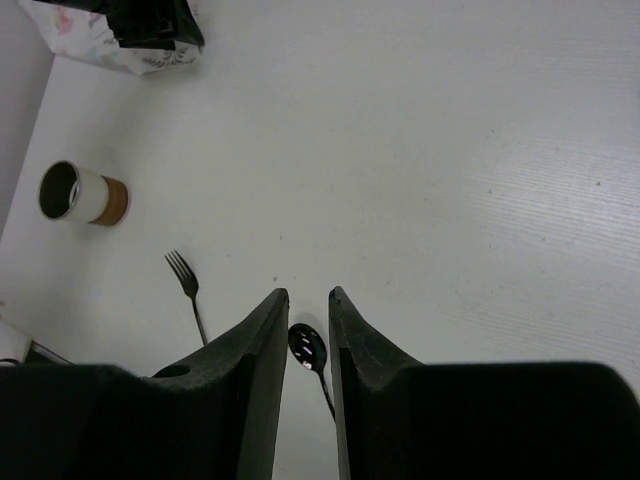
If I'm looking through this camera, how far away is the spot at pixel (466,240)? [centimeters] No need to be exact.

37

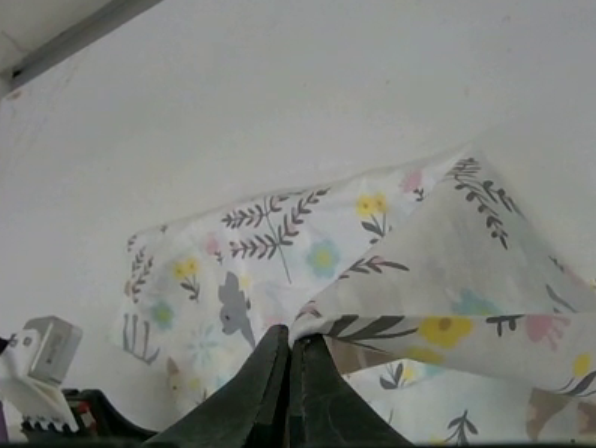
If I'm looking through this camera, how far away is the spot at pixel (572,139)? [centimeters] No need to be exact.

32

